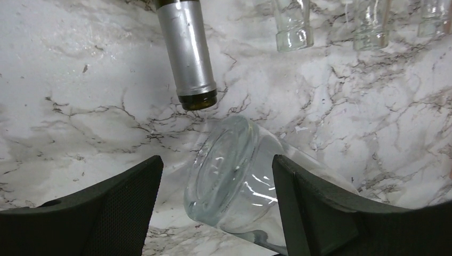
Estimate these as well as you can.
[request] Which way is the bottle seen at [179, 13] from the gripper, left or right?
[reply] left
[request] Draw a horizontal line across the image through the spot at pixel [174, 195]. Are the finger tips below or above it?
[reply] above
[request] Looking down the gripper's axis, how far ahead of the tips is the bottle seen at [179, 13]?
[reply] 6.5 centimetres
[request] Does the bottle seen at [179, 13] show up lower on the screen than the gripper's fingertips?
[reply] no
